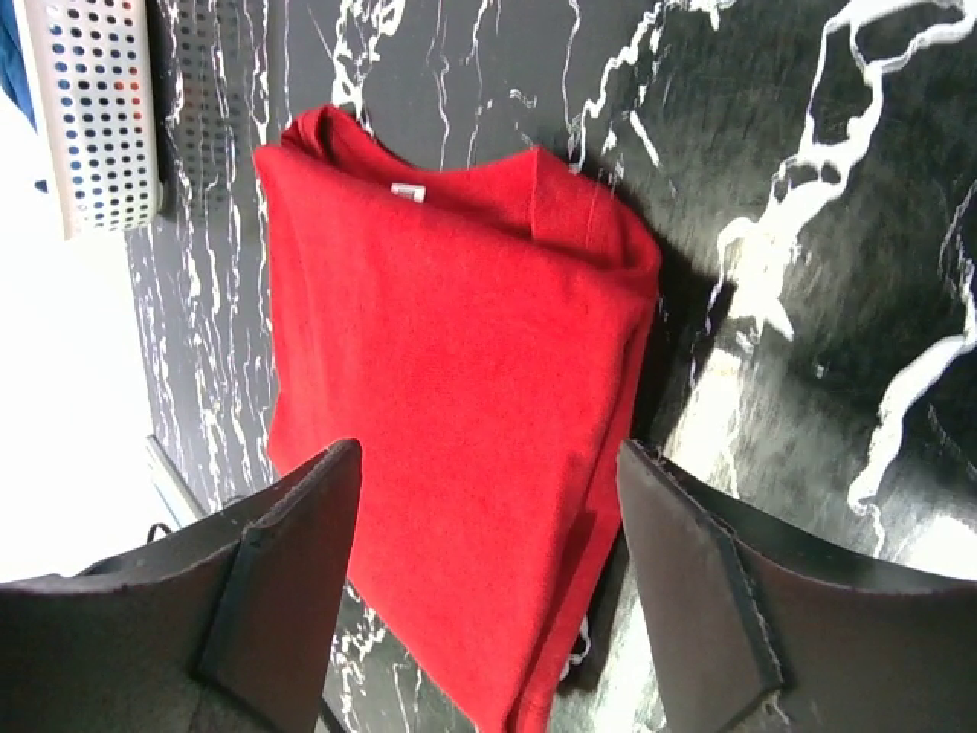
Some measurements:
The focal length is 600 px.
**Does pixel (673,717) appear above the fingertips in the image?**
No.

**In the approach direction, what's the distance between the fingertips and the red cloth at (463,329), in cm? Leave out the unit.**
6.9

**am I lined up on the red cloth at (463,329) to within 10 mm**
No.

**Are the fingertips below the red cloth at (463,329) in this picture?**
Yes.

